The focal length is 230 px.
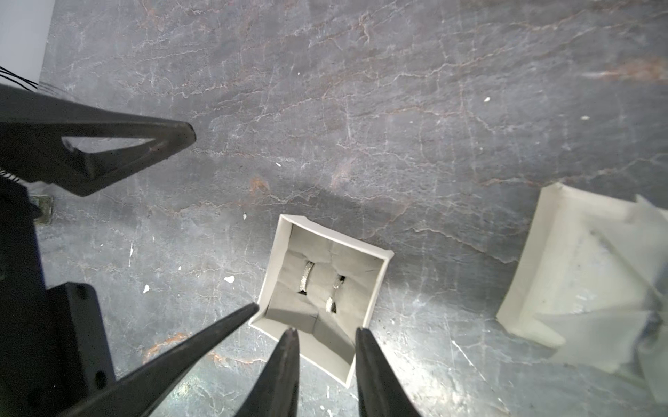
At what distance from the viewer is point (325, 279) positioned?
15.7 cm

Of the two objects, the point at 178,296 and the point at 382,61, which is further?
the point at 178,296

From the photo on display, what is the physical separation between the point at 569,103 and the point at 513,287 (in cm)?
9.8

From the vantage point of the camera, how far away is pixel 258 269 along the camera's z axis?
0.647 ft

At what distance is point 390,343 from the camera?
0.507 feet

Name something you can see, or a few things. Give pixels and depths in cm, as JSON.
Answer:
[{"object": "open box", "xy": [275, 259], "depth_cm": 16.2}]

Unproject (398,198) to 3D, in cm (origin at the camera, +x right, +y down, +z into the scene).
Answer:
(4.8, -0.6, 15.8)

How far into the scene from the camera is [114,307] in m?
0.270

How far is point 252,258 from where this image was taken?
200 mm

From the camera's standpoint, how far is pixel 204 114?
0.759ft

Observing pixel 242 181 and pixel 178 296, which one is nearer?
pixel 242 181

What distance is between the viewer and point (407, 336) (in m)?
0.151

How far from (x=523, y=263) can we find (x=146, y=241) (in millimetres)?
331

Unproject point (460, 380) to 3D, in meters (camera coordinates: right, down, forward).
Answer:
(0.079, 0.096, 0.138)

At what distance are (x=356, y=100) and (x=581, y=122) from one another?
12.8 cm

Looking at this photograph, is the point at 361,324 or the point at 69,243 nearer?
the point at 361,324

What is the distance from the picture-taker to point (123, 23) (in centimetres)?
29.5

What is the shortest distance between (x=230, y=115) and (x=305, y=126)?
83mm
